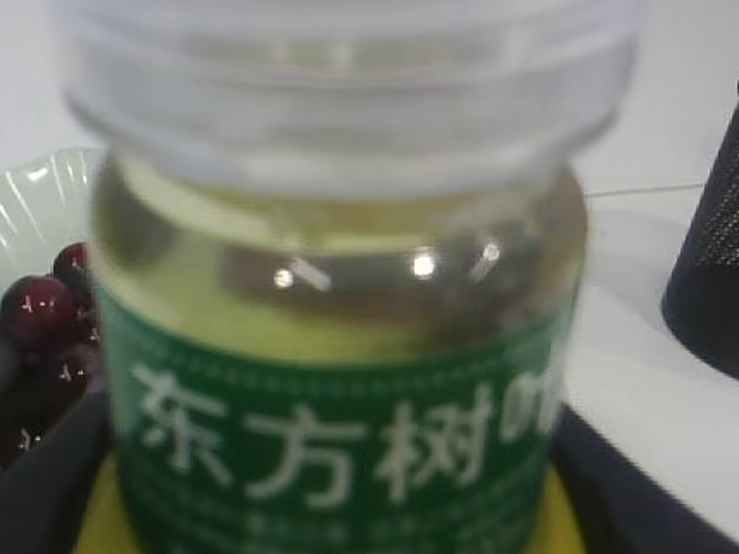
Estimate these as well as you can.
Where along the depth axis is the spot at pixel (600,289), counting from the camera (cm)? Looks like 39 centimetres.
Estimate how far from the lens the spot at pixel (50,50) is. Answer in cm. 54 centimetres or so.
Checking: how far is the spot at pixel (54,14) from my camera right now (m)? The depth is 0.60 metres.
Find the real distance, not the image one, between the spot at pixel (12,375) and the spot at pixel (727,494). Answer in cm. Best guess: 23 centimetres.
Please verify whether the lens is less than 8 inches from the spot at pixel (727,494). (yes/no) no
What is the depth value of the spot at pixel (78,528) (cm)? The spot at pixel (78,528) sits about 9 centimetres away.
